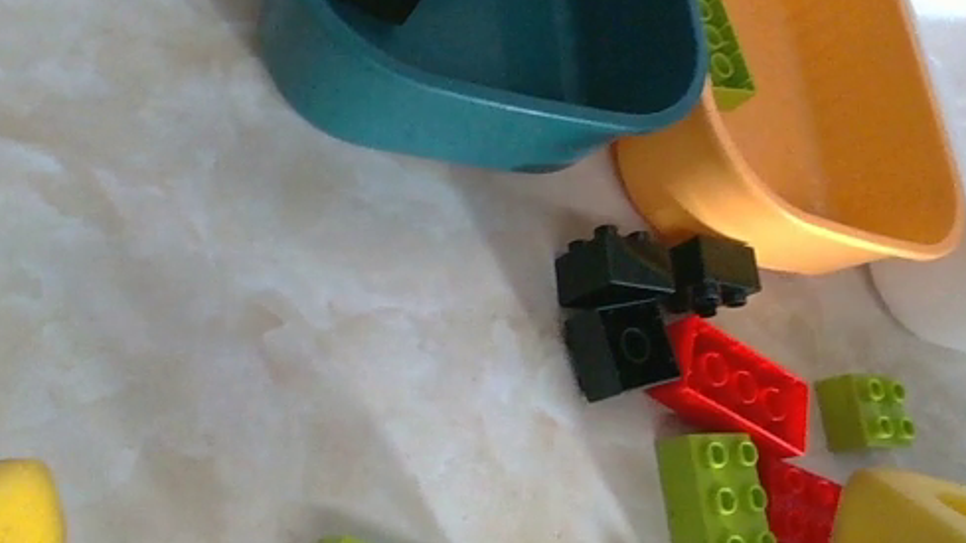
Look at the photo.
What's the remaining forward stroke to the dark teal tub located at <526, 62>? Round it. Close to 26 cm.
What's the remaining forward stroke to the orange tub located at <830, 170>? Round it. Close to 31 cm.
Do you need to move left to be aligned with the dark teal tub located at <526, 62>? No.
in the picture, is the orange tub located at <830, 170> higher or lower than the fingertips In the picture, the orange tub located at <830, 170> appears higher than the fingertips.
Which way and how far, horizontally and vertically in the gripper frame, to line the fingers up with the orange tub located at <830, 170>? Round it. It's 20 cm to the right and 8 cm down in the gripper's frame.
